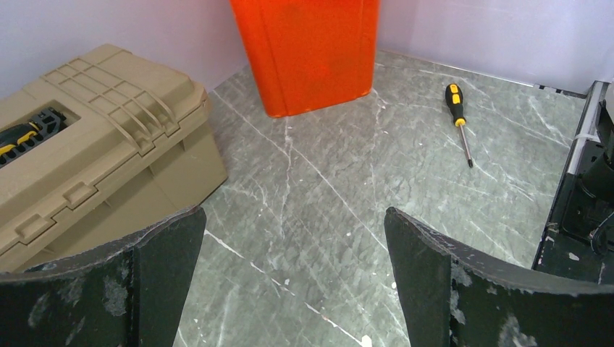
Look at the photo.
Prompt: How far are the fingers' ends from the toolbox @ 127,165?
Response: approximately 29.3 cm

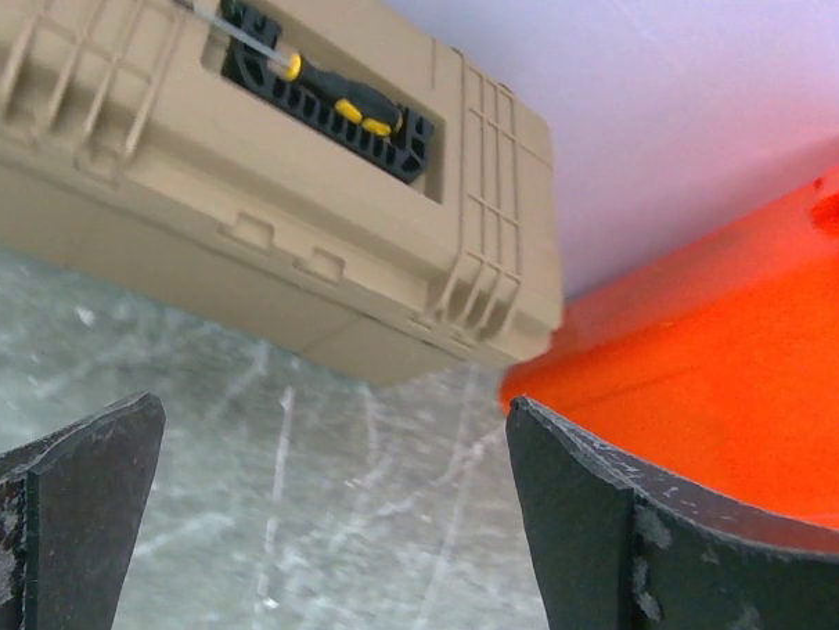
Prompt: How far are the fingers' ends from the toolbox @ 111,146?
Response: approximately 21.1 cm

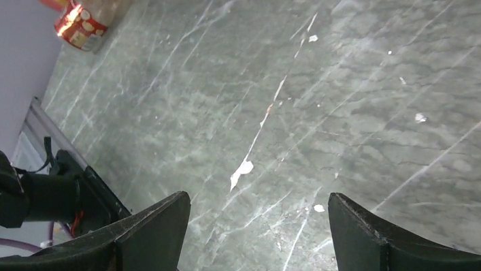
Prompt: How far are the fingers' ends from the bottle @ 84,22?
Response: approximately 43.9 cm

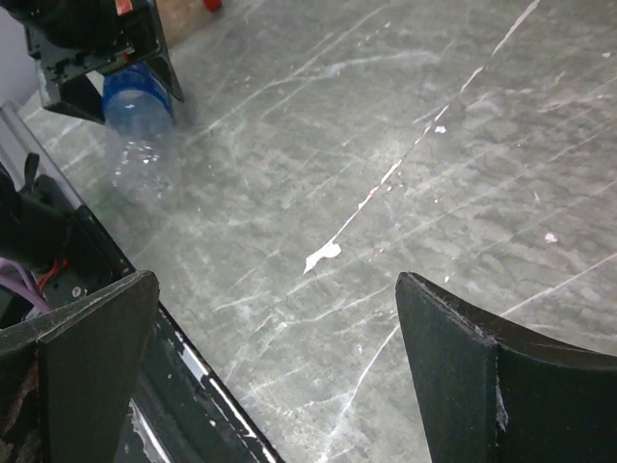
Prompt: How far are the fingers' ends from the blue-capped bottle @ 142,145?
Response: approximately 29.4 cm

